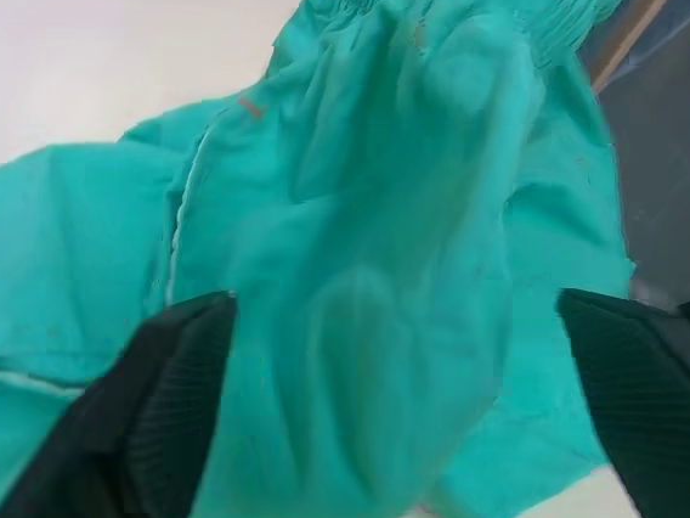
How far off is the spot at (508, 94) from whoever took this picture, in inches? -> roughly 4.1 in
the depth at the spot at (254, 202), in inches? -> roughly 5.9 in
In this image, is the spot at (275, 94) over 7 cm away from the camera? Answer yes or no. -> yes
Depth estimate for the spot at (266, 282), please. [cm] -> roughly 13.4 cm
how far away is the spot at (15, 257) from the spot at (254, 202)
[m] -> roughly 0.081 m
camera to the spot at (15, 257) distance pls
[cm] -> roughly 15.6 cm
